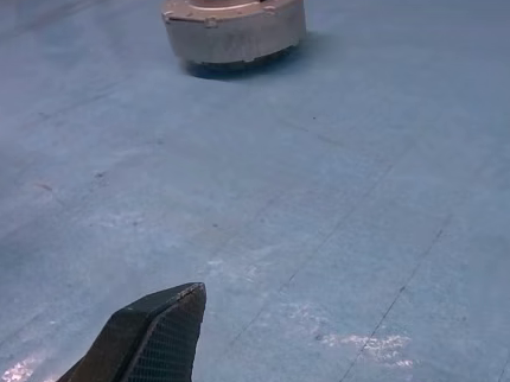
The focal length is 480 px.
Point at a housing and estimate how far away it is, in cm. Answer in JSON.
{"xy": [235, 20], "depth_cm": 29.3}
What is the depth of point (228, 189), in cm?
22.8
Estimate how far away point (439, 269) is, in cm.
17.4
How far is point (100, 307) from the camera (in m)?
0.18
